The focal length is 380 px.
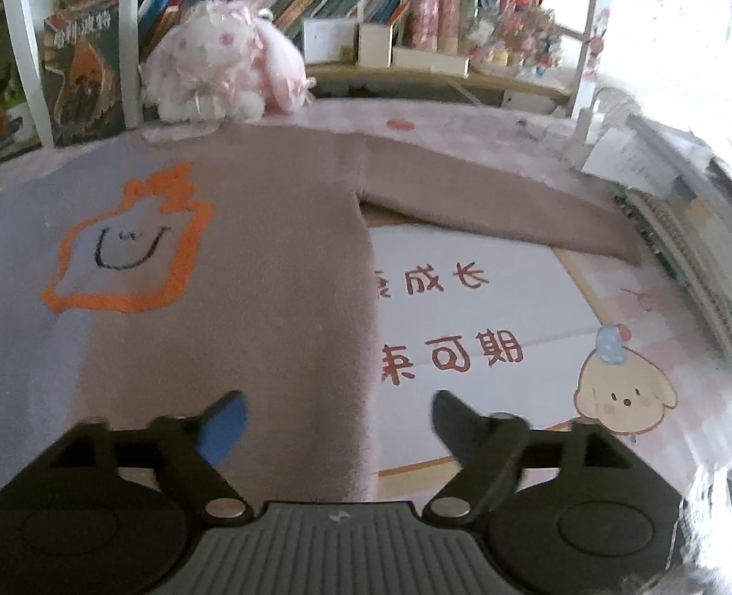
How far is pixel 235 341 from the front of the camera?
208 mm

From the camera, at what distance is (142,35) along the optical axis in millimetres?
423

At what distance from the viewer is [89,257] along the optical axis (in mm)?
247

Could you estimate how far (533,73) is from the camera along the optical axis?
1.847ft

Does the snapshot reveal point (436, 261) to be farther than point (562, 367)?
Yes

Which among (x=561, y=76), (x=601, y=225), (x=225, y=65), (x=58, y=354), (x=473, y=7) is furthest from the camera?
(x=561, y=76)

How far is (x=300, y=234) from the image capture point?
272 mm

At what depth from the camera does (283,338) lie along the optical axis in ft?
0.693

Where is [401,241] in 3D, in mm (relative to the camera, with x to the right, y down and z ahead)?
(27, -43, 290)

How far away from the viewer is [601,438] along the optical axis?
0.074m

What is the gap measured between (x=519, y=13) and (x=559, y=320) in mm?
565

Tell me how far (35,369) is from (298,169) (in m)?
0.276

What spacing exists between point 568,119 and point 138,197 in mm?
664

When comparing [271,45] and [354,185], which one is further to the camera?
[271,45]

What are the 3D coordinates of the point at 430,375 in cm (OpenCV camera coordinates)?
(3.7, 4.4, 21.2)

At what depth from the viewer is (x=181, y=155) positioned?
0.354 m

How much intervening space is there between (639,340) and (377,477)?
8.81 inches

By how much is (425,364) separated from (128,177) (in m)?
0.341

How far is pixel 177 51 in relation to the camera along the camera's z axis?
37.2 centimetres

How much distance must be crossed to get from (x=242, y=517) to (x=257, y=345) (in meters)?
0.160

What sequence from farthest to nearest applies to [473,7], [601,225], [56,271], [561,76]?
[561,76] > [473,7] > [601,225] > [56,271]

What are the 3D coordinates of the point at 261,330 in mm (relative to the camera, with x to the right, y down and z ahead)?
(-60, 19, 215)
